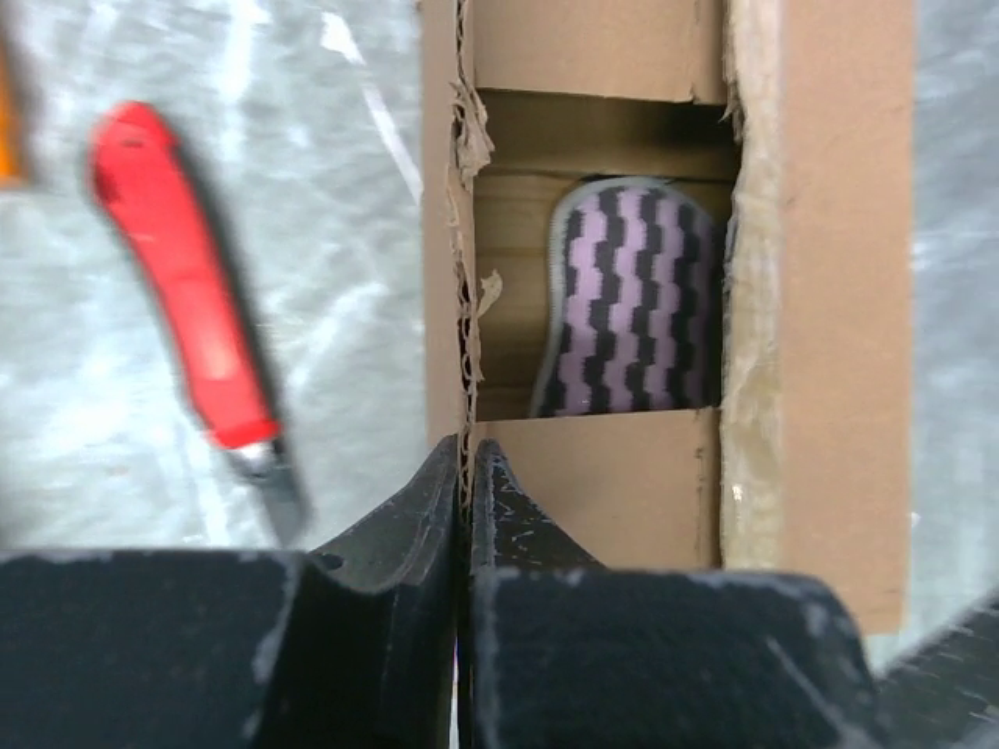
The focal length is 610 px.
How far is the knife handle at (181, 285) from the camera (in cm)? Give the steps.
Physical span ≈ 14.0 cm
Endpoints: (113, 111), (245, 445)
Apparent span = √((245 - 113)² + (445 - 111)²) = 359 px
Depth = focal length · physical span / apparent span = 610 · 14.0 / 359 = 23.8 cm
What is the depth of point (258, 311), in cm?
26.7
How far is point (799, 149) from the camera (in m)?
0.197
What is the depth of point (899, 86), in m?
0.202
